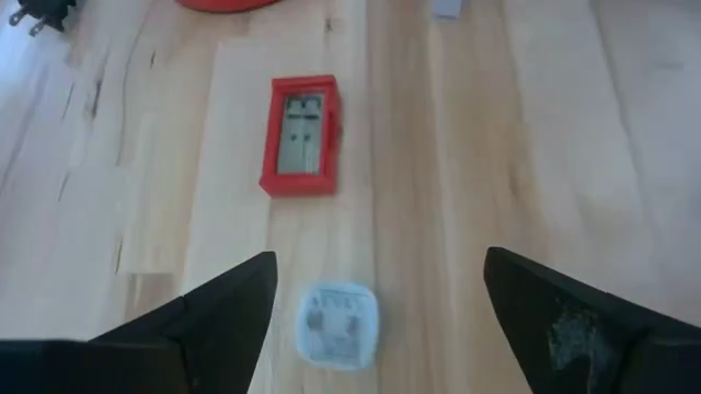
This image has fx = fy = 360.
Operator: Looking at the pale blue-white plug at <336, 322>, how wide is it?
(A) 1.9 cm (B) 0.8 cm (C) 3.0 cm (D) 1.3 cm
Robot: C
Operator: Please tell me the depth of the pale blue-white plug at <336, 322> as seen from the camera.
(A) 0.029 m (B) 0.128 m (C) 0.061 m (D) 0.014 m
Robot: B
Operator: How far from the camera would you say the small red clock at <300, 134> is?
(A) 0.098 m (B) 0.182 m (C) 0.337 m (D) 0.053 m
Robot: B
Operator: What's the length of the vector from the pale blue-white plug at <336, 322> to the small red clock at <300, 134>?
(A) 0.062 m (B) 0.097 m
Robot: B
